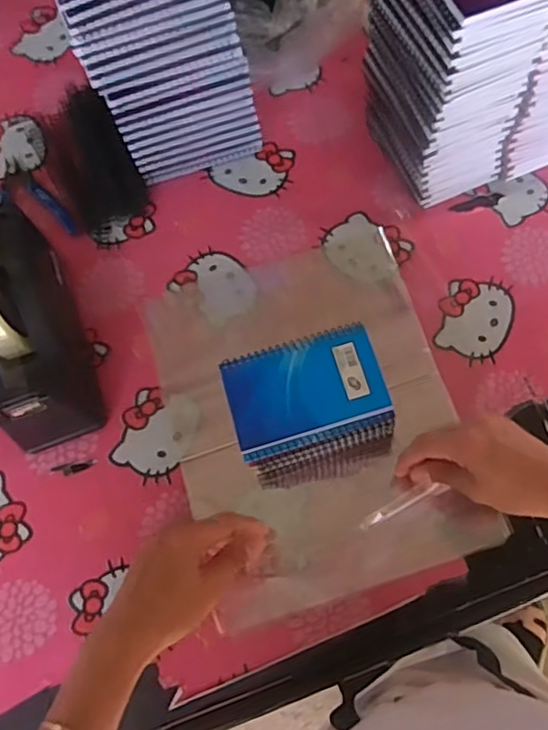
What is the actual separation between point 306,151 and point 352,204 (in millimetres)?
85

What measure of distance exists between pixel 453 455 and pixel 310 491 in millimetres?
143

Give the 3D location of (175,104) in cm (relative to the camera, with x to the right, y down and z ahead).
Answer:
(-9.1, -24.6, 61.4)

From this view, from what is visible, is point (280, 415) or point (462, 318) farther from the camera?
point (462, 318)

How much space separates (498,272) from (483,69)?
0.20 metres

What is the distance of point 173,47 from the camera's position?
556 millimetres

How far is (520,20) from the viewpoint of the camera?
1.483 feet

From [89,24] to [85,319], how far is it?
0.832 feet

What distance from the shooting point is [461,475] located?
46.3 centimetres

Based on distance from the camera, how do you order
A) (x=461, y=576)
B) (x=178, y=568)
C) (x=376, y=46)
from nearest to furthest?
(x=178, y=568), (x=461, y=576), (x=376, y=46)

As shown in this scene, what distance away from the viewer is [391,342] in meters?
0.60

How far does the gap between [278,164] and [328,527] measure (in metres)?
0.39

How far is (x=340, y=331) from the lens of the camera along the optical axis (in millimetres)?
535

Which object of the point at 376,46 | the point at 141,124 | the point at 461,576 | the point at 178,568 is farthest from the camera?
the point at 141,124

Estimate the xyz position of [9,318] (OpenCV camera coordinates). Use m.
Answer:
(-0.219, -0.038, 0.549)

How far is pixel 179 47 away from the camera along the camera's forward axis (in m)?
0.56

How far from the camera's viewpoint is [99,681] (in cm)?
40.3

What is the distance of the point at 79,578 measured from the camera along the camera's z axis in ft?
1.79

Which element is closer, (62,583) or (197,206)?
(62,583)

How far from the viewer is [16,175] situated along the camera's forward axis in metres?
0.72

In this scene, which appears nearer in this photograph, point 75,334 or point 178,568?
point 178,568

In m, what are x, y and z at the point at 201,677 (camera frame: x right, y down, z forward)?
(-0.058, 0.255, 0.502)

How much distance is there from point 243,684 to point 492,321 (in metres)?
0.40
